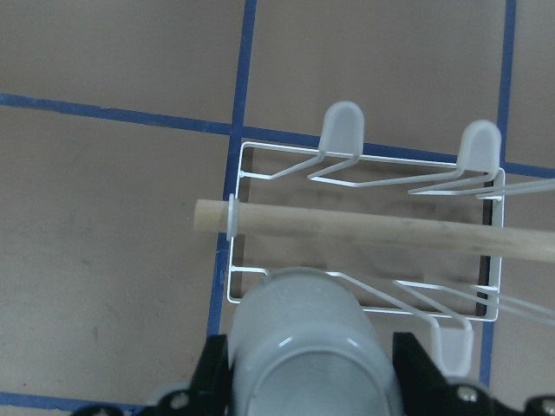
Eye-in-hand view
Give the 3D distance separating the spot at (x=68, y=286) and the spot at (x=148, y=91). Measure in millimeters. 172 millimeters
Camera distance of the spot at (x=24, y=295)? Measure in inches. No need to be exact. 13 inches
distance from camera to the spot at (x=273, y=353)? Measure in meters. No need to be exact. 0.13 meters
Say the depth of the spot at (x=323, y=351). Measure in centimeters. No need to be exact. 13 centimeters
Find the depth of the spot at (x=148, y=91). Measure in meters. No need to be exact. 0.33 meters
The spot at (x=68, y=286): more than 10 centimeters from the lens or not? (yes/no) yes
